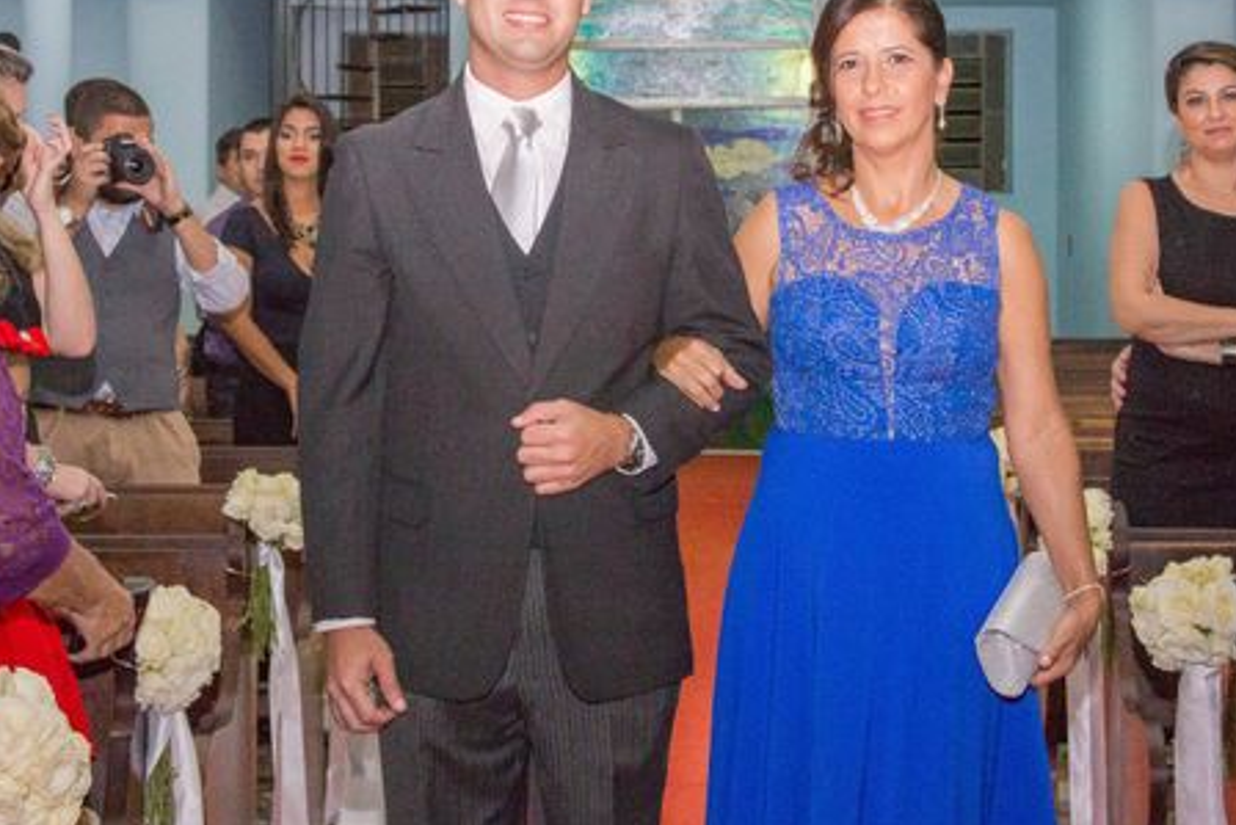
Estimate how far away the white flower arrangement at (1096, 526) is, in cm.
457.0
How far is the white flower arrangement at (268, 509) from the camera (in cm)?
501.6
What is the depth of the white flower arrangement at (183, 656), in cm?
376.6
